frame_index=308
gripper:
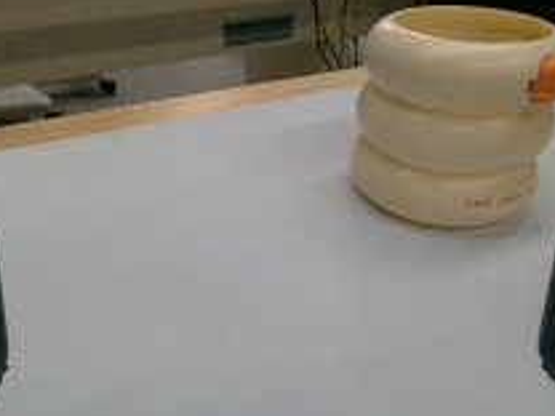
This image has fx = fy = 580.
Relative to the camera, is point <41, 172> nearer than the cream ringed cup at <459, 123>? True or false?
false
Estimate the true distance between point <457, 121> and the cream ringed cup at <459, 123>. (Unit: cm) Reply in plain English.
Point <457, 121> and the cream ringed cup at <459, 123> sit about 0.2 cm from each other.
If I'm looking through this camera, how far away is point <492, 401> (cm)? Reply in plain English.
Point <492, 401> lies at roughly 22.4 cm from the camera.
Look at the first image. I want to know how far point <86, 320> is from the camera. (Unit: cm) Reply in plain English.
The depth of point <86, 320> is 24.6 cm.
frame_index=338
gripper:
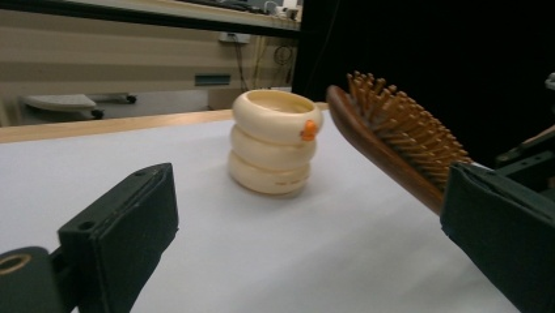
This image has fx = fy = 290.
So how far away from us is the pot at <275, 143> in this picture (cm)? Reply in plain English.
From where the picture was taken, the pot at <275, 143> is about 29.1 cm away.
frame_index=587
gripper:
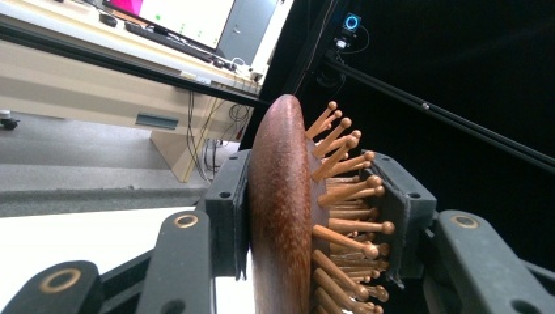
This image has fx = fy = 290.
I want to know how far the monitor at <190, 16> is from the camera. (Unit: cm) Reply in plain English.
The z-distance from the camera to the monitor at <190, 16> is 158.7 cm.
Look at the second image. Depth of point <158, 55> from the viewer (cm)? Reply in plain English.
From where the picture was taken, point <158, 55> is about 135.8 cm away.
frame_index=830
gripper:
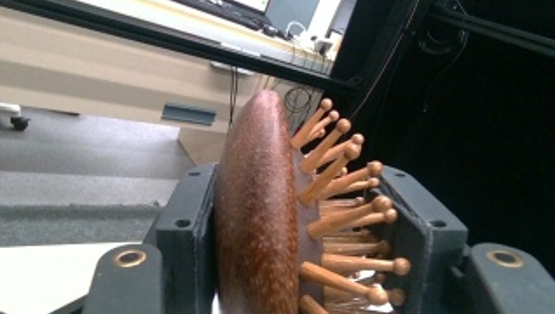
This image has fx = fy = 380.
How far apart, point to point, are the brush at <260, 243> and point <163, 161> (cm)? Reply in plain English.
The actual distance between the brush at <260, 243> and point <163, 161> is close to 182.7 cm.
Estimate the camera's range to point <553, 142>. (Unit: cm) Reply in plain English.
Point <553, 142> appears at a camera distance of 107.7 cm.
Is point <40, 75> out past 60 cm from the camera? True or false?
true
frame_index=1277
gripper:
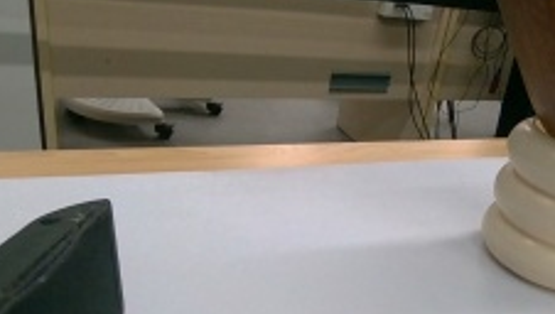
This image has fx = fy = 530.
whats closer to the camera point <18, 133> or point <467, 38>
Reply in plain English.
The nearer to the camera, of point <18, 133> and point <467, 38>, is point <18, 133>.
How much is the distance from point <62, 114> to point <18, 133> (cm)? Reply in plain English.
The 3D distance between point <62, 114> and point <18, 133> comes to 75.8 cm.
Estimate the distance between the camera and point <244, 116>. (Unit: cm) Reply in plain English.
From the viewpoint of this photo, point <244, 116> is 233.6 cm away.
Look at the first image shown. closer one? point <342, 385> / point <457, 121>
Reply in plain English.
For point <342, 385> versus point <457, 121>, closer to the camera is point <342, 385>.
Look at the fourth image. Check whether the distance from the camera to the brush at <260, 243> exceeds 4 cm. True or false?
true
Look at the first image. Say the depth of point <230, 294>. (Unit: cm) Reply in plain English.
The camera's distance to point <230, 294> comes out to 26.8 cm.
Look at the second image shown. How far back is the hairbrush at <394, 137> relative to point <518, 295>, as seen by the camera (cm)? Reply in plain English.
The range offset of the hairbrush at <394, 137> beyond point <518, 295> is 11.9 cm.
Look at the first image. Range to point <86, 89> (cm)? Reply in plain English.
Point <86, 89> appears at a camera distance of 214.9 cm.
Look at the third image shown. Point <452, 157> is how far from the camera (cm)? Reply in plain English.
Point <452, 157> has a depth from the camera of 108.6 cm.
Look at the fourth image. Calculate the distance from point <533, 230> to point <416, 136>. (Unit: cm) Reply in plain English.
The actual distance between point <533, 230> and point <416, 136> is close to 47.8 cm.
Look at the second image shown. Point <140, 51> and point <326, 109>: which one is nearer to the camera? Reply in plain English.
Checking point <140, 51> against point <326, 109>, the one with less depth is point <326, 109>.
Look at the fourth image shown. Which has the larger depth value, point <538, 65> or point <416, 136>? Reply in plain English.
Measured from the camera, the farther of point <538, 65> and point <416, 136> is point <416, 136>.
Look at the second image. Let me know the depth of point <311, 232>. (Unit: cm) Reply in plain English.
The camera sees point <311, 232> at a depth of 28.4 cm.
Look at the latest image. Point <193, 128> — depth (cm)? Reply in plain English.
The depth of point <193, 128> is 215.8 cm.
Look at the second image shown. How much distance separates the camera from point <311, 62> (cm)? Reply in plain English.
Looking through the camera, point <311, 62> is about 150.4 cm away.
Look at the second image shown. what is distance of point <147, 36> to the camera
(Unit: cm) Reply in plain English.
Point <147, 36> appears at a camera distance of 128.2 cm.
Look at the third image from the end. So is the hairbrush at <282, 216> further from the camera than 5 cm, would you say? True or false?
true
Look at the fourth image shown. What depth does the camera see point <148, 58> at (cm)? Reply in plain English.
The depth of point <148, 58> is 125.0 cm.
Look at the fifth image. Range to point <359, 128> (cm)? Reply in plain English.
The distance between the lens and point <359, 128> is 218.8 cm.
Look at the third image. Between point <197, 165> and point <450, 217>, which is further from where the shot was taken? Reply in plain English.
For point <450, 217> versus point <197, 165>, the deeper object is point <197, 165>.
